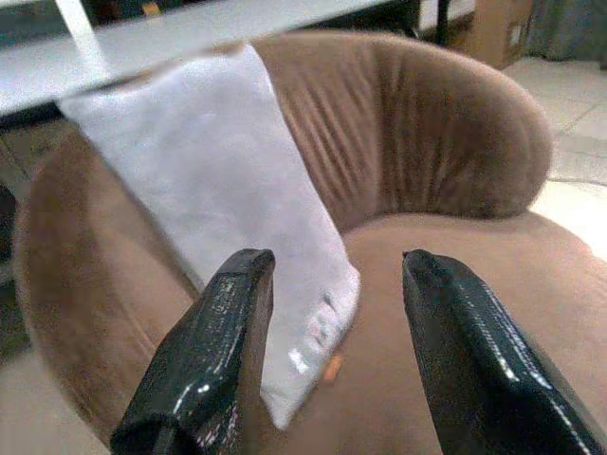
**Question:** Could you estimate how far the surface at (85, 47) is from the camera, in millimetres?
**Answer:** 828 mm

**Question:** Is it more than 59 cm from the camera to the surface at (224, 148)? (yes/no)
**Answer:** No

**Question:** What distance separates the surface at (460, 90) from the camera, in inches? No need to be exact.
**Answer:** 27 in

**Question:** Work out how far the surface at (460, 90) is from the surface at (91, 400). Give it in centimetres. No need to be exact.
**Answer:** 70 cm

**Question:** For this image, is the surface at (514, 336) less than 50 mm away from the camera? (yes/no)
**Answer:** No

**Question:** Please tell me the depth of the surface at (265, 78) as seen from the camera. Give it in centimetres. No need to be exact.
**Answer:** 49 cm

